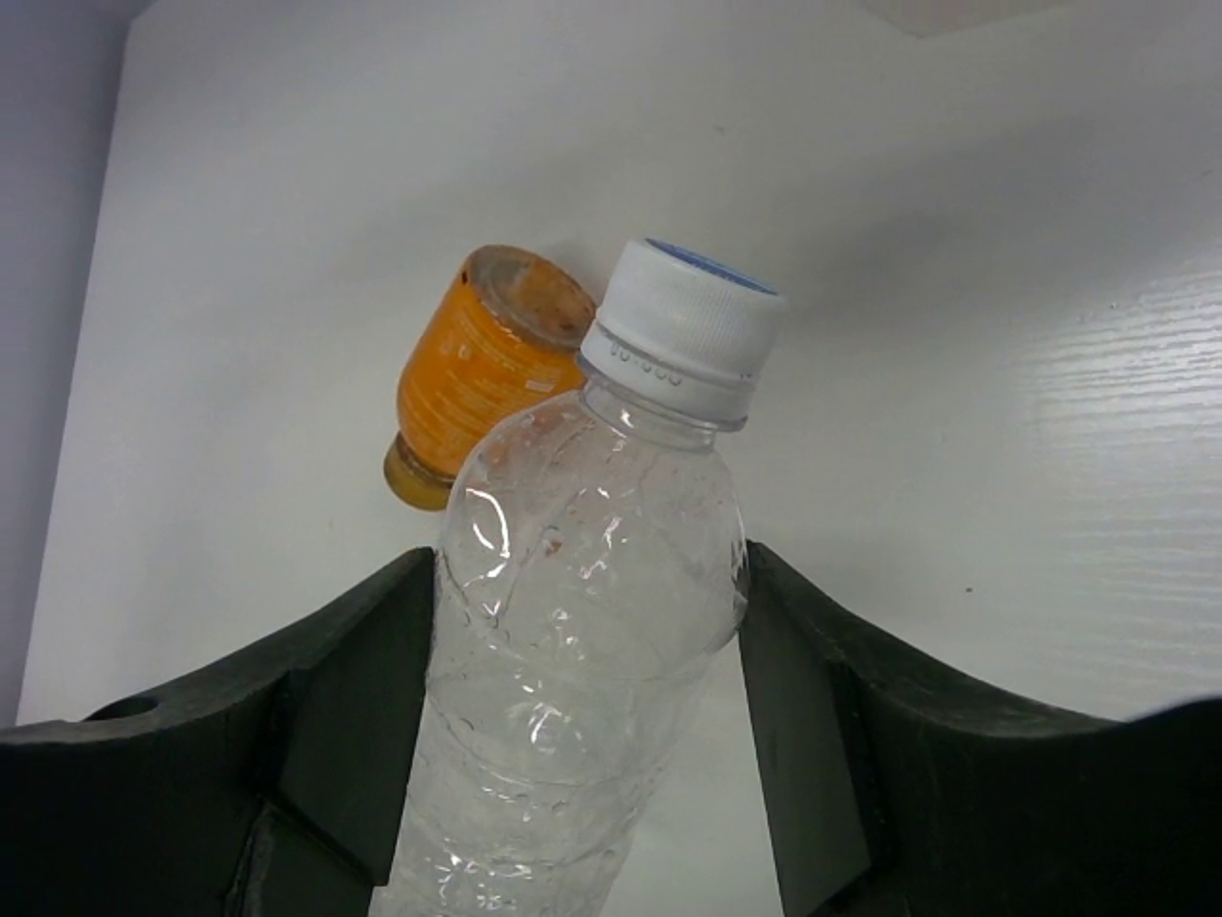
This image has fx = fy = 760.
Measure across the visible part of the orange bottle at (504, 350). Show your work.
Actual span ≈ 12.3 cm
Endpoints: (415, 507), (555, 263)
Span in the image = √((555 − 415)² + (507 − 263)²) = 281 px
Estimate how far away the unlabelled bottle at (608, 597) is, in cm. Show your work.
Actual span ≈ 5.5 cm
Endpoints: (437, 564), (739, 622)
Span in the image = √((739 − 437)² + (622 − 564)²) = 308 px
Depth = focal length × actual span / span in the image = 760 × 5.5 / 308 = 13.6 cm
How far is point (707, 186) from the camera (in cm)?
30.3
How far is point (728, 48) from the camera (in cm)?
30.7
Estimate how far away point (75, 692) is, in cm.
58.1
